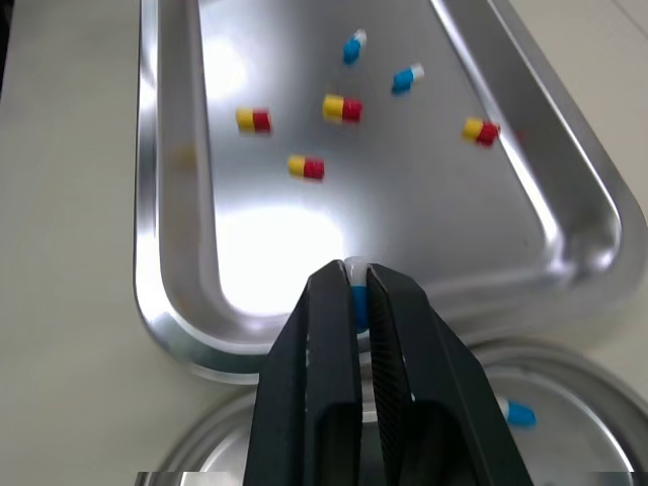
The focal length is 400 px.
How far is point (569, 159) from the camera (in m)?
0.19
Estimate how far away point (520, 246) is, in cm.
18.9
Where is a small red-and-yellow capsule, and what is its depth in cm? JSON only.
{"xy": [309, 167], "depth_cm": 20.2}
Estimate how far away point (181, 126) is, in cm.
20.3
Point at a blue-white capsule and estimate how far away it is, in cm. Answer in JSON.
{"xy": [408, 76], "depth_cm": 23.1}
